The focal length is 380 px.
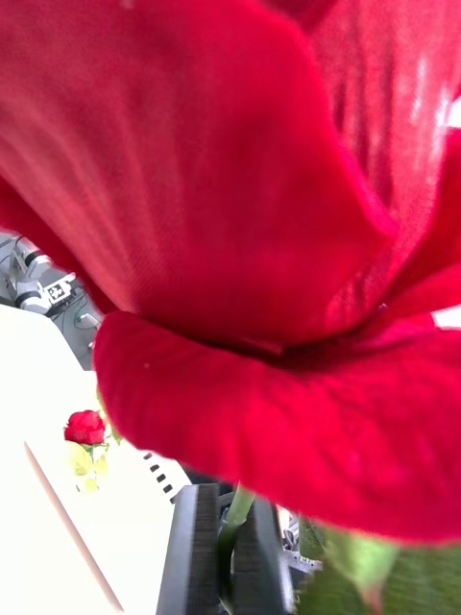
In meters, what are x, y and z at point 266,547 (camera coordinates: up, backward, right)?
(-0.055, -0.085, 0.009)

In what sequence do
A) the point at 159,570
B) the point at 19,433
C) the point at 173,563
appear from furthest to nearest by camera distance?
the point at 159,570
the point at 19,433
the point at 173,563

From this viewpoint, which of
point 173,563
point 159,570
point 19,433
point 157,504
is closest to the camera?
point 173,563

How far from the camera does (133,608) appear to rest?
0.50 meters

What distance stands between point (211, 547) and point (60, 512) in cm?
55.0

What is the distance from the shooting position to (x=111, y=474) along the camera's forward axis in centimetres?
72.2

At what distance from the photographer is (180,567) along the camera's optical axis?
8.1 cm

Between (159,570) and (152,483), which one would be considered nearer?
(159,570)

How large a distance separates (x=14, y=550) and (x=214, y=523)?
46.8cm

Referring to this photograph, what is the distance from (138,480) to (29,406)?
0.947 feet

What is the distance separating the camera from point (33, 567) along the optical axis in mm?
433

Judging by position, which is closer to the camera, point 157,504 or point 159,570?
point 159,570

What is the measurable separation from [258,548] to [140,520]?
2.416 ft

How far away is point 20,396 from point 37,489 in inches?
6.59

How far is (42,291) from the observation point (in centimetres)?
207.9

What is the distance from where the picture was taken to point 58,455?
591mm

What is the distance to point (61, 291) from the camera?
72.94 inches

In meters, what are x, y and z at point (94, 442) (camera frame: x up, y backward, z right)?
(-0.233, -0.649, -0.231)

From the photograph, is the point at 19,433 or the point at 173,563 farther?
the point at 19,433

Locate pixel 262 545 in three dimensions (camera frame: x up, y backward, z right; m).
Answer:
(-0.054, -0.086, 0.008)

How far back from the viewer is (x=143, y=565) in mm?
623

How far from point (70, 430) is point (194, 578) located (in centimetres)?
63.4

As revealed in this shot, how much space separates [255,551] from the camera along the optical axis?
8.4cm
